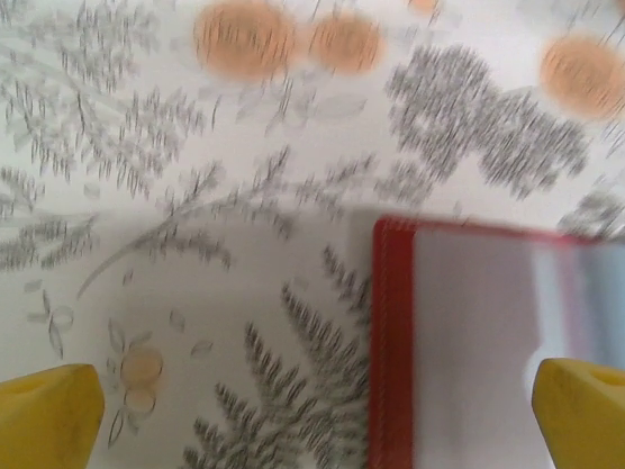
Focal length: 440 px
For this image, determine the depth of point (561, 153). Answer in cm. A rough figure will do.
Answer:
approx. 18 cm
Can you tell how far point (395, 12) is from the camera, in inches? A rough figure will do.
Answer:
approx. 7 in
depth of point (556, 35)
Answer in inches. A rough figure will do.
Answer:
approx. 8 in
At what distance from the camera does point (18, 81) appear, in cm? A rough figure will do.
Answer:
approx. 16 cm
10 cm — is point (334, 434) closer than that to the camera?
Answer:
no
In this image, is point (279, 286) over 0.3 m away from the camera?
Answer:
no
